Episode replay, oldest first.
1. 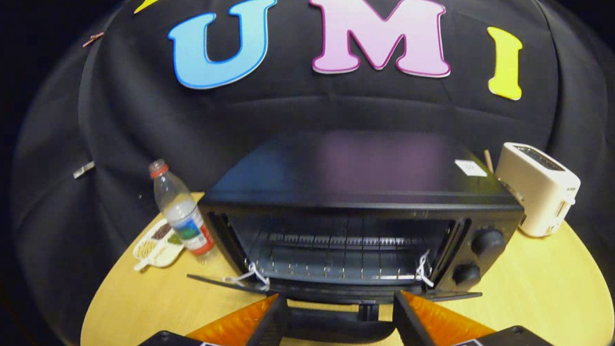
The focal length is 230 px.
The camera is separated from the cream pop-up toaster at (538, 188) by 0.272 meters.
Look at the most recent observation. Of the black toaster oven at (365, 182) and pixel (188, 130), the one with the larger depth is pixel (188, 130).
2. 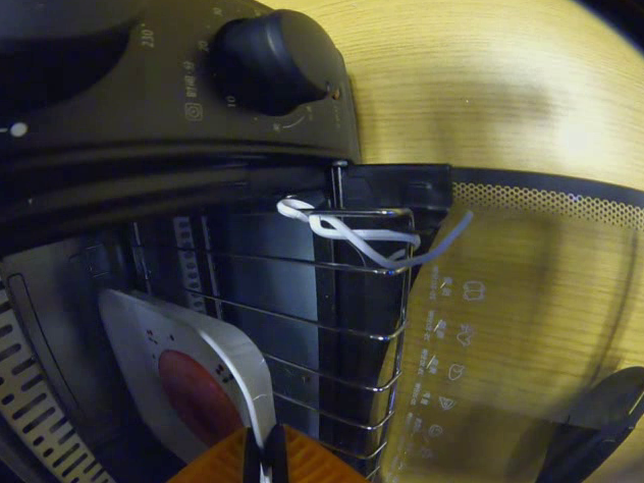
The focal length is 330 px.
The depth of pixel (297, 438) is 0.114 meters.
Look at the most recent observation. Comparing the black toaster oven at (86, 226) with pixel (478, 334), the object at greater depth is pixel (478, 334).
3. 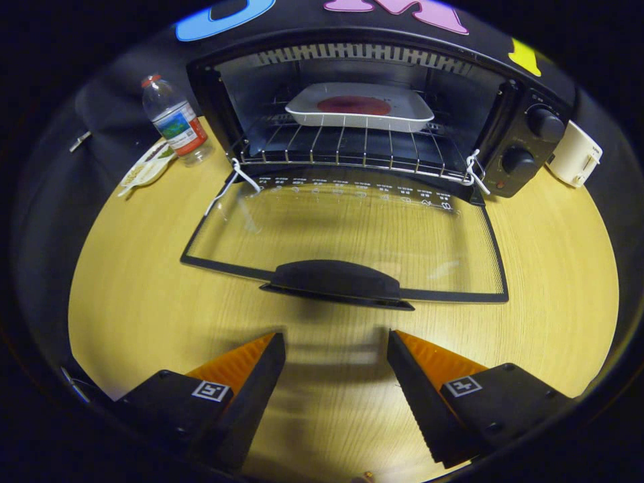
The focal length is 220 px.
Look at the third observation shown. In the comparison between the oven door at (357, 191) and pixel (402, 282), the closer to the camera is pixel (402, 282).
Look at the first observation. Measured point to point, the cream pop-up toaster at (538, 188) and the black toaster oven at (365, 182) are 0.400 meters apart.
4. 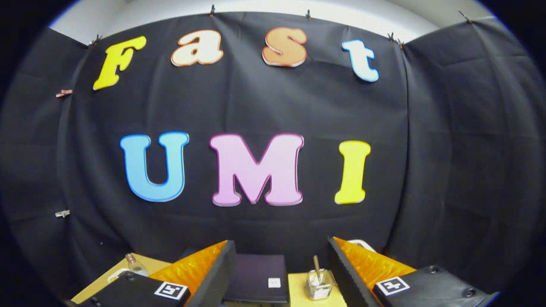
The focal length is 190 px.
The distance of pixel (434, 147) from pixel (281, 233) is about 0.962 meters.
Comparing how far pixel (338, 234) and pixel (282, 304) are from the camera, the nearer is pixel (282, 304).
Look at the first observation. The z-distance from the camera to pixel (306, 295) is 0.246 meters.
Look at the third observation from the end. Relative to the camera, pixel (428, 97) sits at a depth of 0.141 meters.
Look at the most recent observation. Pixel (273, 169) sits 0.797 meters from the camera.
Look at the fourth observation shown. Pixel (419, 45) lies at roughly 0.807 meters from the camera.
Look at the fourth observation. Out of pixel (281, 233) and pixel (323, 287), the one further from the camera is pixel (281, 233).
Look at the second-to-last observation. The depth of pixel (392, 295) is 0.131 meters.
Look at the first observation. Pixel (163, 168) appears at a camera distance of 0.283 meters.
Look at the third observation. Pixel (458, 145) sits 0.185 meters from the camera.
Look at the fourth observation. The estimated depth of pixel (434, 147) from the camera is 0.801 meters.
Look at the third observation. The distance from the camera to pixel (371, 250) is 0.189 meters.
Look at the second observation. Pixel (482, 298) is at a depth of 0.147 meters.
